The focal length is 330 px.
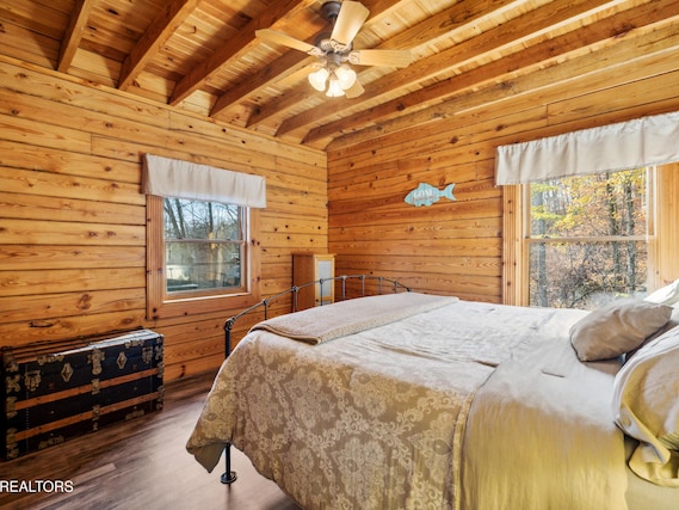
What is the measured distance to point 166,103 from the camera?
321 cm

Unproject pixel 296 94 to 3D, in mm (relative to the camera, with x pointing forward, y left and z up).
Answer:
(3267, 414, 1560)

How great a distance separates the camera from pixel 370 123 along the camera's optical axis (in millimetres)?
3773

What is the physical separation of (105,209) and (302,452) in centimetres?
265

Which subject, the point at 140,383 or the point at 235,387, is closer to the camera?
the point at 235,387

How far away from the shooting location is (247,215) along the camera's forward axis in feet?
12.7

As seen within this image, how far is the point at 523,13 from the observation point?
223 centimetres

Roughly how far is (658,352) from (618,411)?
179 mm

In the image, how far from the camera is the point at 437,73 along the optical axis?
8.75 ft

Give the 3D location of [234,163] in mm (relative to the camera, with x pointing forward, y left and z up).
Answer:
(3709, 1151, 1013)

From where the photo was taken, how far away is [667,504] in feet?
2.29

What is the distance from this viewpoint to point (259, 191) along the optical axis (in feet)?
12.6

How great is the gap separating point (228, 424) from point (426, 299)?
1569 millimetres

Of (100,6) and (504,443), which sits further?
(100,6)

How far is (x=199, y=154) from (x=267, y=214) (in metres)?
0.98

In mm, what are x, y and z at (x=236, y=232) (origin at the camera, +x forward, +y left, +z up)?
(3834, 1163, 259)

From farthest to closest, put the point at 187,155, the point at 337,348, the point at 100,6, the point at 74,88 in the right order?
the point at 187,155, the point at 74,88, the point at 100,6, the point at 337,348

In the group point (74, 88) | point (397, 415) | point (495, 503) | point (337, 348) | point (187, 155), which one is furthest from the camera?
point (187, 155)

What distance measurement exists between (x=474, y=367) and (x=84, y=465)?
2308 millimetres

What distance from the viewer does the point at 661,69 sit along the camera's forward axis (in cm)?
240

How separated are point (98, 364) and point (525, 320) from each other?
2.88m

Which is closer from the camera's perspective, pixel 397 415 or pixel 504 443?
pixel 504 443

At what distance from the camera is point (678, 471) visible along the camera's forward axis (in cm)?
70
